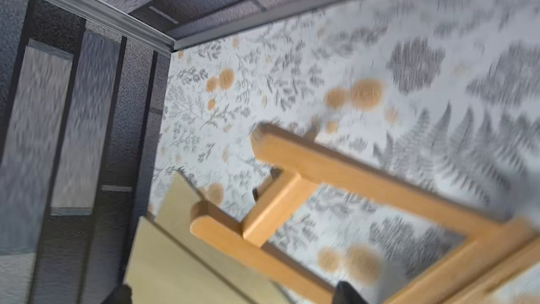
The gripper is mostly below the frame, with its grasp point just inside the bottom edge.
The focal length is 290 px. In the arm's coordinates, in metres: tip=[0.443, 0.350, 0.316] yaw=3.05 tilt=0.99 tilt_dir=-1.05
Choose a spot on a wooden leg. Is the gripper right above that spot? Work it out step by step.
Wooden leg: pixel (215, 227)
Spot straight below the gripper: (420, 251)
Offset right in the image ~ -0.070 m
Offset up in the image ~ 0.021 m
Image right, in the arm's axes = (cos(yaw), sin(yaw)) = (cos(3.05), sin(3.05)) = (-0.996, 0.091)
Image up, in the arm's axes = (-sin(yaw), cos(yaw)) = (-0.091, -0.996)
Move = offset right * image right + offset up * image up = -0.070 * (-0.996, 0.091) + 0.021 * (-0.091, -0.996) = (0.068, -0.027) m
Goal = tip + move = (0.443, 0.350) + (0.068, -0.027) = (0.511, 0.323) m
Distance to move = sqrt(0.068**2 + (-0.027)**2) = 0.073 m
Lined up (within 0.02 m)? 0.073 >= 0.02, so no
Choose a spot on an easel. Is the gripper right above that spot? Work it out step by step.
Easel: pixel (500, 249)
Spot straight below the gripper: (420, 251)
Offset right in the image ~ 0.066 m
Offset up in the image ~ 0.007 m
Image right, in the arm's axes = (cos(yaw), sin(yaw)) = (cos(3.05), sin(3.05)) = (-0.996, 0.091)
Image up, in the arm's axes = (-sin(yaw), cos(yaw)) = (-0.091, -0.996)
Move = offset right * image right + offset up * image up = 0.066 * (-0.996, 0.091) + 0.007 * (-0.091, -0.996) = (-0.066, -0.001) m
Goal = tip + move = (0.443, 0.350) + (-0.066, -0.001) = (0.377, 0.349) m
Distance to move = sqrt((-0.066)**2 + (-0.001)**2) = 0.066 m
Lined up (within 0.02 m)? 0.066 >= 0.02, so no
